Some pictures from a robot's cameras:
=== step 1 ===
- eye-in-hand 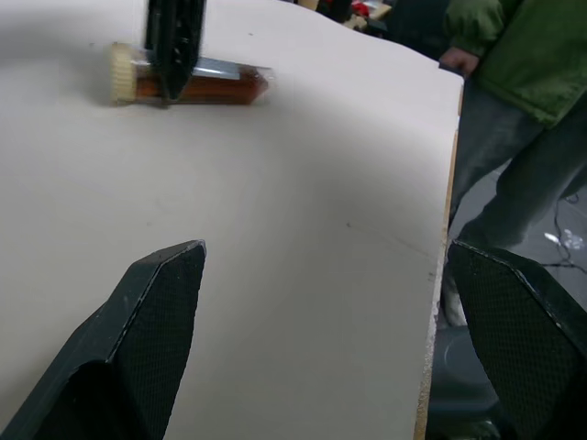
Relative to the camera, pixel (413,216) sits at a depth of 225mm.
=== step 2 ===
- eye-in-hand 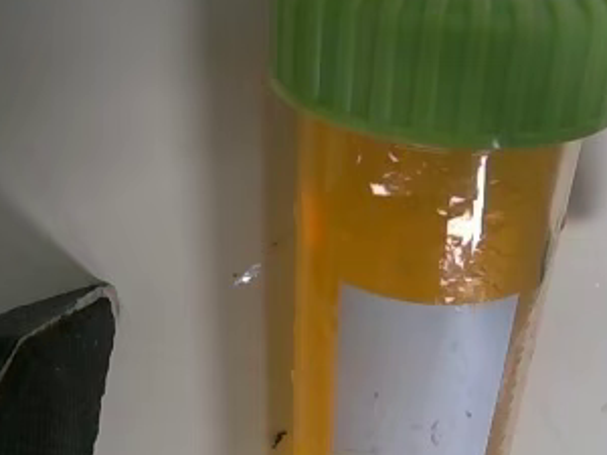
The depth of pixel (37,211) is 102mm.
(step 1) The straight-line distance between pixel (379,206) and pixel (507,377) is 155mm.
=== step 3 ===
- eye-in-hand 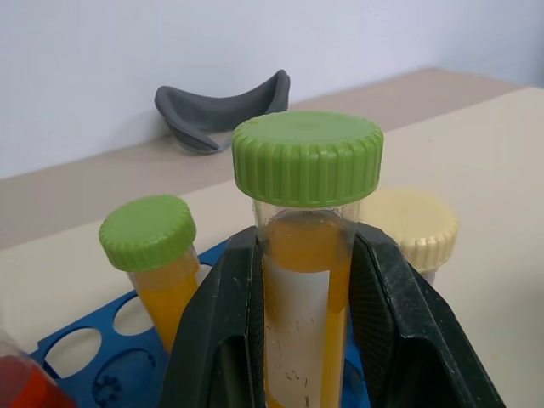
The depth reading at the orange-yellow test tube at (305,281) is 79mm.
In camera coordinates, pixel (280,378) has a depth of 95mm.
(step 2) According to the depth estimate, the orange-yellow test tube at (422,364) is 87mm from the camera.
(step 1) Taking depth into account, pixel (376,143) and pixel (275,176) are 107mm apart.
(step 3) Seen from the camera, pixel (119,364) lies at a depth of 170mm.
